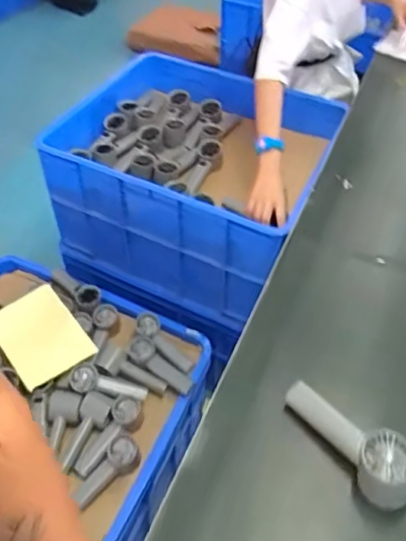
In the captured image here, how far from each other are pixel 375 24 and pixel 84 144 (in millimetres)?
1104

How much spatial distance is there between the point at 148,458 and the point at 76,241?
53.3 cm

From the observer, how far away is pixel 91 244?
4.243 feet

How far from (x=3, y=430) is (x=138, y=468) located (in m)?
0.744

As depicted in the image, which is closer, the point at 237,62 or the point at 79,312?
the point at 79,312

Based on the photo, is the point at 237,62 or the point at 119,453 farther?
the point at 237,62

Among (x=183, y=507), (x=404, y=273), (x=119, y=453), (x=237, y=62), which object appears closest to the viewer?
(x=183, y=507)

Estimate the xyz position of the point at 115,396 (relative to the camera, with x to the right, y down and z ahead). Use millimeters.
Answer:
(-176, 240, 1108)

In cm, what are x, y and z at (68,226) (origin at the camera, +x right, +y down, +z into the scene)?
(-32.9, -11.5, 128.1)

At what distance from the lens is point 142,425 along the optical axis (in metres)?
1.104

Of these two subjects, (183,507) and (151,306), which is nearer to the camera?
(183,507)

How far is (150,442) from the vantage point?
42.83 inches

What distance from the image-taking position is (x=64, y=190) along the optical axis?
1171mm

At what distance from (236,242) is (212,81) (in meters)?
0.530

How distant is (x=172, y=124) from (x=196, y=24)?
1.644 metres

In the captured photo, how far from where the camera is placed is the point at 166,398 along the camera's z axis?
1119 mm

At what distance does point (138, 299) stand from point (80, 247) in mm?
194

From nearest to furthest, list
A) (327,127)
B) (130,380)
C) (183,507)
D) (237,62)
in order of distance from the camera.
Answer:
(183,507), (130,380), (327,127), (237,62)

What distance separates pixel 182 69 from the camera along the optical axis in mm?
1357

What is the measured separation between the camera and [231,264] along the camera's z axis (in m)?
1.090

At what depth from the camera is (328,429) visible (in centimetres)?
63.7

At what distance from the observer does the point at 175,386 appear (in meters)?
1.126

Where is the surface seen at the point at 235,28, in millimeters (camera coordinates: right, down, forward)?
(111, -827, 1671)
